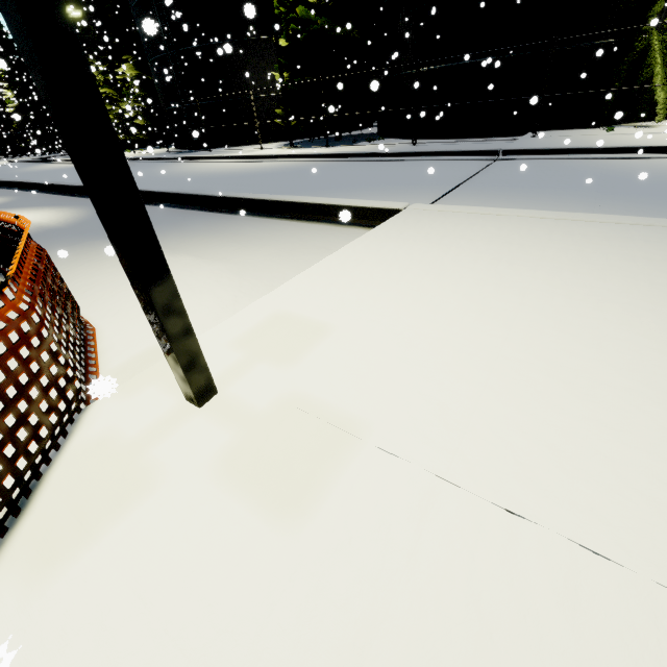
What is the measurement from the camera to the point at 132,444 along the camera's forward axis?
2.21 meters

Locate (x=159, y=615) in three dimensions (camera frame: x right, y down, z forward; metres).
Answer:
(-0.74, 1.21, 1.43)

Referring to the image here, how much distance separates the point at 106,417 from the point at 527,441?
2.85m

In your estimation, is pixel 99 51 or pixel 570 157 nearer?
pixel 570 157

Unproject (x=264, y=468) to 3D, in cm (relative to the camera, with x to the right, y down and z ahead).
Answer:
(-41, 80, 198)

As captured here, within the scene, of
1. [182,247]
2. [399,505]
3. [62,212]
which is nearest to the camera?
[399,505]

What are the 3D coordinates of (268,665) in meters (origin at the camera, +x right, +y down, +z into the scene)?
(-0.25, 1.26, 1.26)

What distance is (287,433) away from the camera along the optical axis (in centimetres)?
216

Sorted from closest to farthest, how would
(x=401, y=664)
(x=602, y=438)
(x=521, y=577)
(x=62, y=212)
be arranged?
(x=401, y=664) → (x=521, y=577) → (x=602, y=438) → (x=62, y=212)

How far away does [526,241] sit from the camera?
4.45 m

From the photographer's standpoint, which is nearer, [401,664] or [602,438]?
[401,664]

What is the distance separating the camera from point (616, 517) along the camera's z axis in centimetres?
158

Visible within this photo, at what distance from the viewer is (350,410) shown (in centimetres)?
229

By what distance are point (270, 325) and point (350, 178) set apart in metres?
9.16

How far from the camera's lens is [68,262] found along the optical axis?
6.09m

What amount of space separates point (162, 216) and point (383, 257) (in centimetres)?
822

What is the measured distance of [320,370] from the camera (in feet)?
8.71

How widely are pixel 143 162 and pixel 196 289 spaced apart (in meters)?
23.9

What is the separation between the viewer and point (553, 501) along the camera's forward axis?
1.67m

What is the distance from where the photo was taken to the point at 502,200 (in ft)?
23.5

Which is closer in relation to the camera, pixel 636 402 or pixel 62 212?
pixel 636 402

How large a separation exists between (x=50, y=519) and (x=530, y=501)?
2.56 metres

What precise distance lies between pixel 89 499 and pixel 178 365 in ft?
2.91
